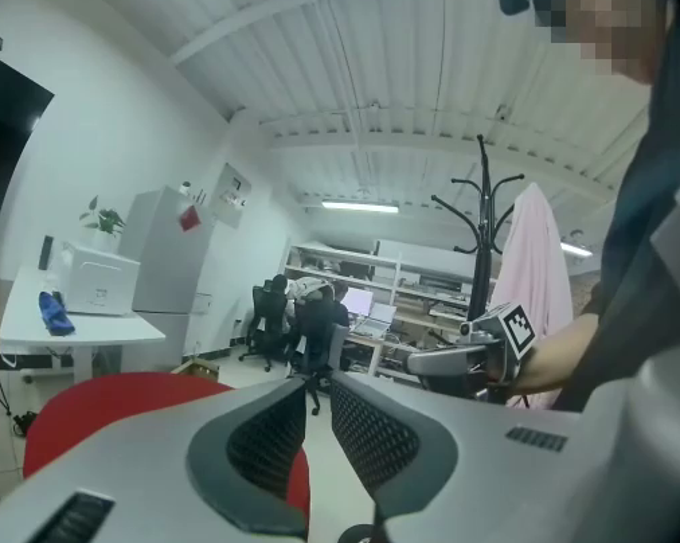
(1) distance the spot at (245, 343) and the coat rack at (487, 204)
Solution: 3.02 meters.
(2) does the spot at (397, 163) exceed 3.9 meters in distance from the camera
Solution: No.
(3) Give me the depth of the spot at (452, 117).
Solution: 1.49 meters.
